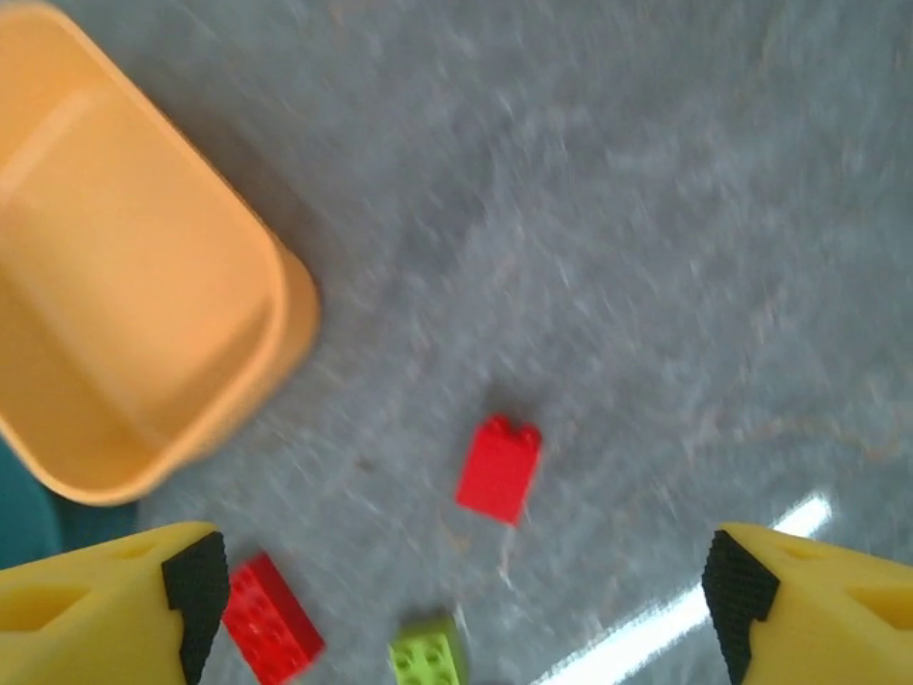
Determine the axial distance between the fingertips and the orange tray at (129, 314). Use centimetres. 23.4cm
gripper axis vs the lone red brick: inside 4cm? Nope
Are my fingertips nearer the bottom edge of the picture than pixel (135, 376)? Yep
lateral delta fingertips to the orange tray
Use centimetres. Left: 19.9cm
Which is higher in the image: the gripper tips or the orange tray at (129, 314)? The orange tray at (129, 314)
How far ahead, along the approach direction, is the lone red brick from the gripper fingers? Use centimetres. 13.9cm
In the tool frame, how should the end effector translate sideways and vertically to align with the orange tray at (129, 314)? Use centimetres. Left: 19.9cm and down: 6.0cm
